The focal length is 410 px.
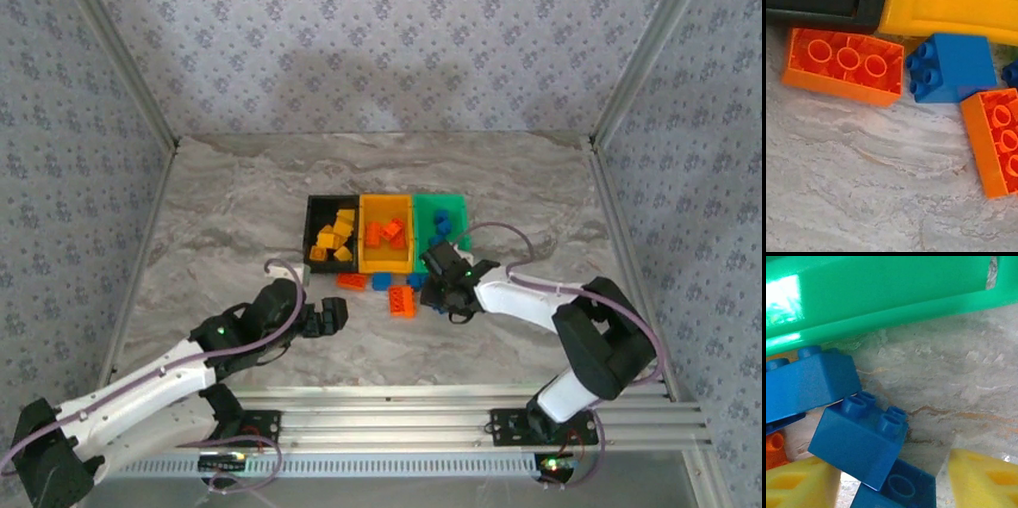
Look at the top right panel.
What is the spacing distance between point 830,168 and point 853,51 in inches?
2.54

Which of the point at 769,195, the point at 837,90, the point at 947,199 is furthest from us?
the point at 947,199

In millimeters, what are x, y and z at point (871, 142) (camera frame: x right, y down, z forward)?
(-12, 10, 236)

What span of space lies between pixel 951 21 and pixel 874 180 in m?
0.100

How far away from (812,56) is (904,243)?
114 millimetres

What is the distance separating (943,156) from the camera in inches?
10.10

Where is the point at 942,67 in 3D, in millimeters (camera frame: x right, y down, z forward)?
(28, -32, 235)

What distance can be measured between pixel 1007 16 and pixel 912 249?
15.0 cm

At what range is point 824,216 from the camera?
0.692 feet

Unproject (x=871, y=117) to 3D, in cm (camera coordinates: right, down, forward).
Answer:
(-1.3, -0.5, 24.1)

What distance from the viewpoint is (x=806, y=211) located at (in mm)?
207

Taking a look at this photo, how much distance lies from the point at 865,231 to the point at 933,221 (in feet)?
0.144

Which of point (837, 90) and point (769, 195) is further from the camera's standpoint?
point (837, 90)

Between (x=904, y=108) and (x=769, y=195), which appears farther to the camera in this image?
(x=904, y=108)

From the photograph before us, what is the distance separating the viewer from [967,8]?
0.794 feet

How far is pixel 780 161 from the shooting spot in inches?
8.22

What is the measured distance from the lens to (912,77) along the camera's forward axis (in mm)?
257

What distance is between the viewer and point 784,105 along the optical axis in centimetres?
21.9

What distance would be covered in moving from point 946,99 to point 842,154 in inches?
3.05

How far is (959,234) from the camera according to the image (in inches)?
9.66

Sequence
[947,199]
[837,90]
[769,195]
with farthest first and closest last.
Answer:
[947,199] > [837,90] > [769,195]

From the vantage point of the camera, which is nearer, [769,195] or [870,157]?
[769,195]

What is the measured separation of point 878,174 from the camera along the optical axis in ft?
0.763
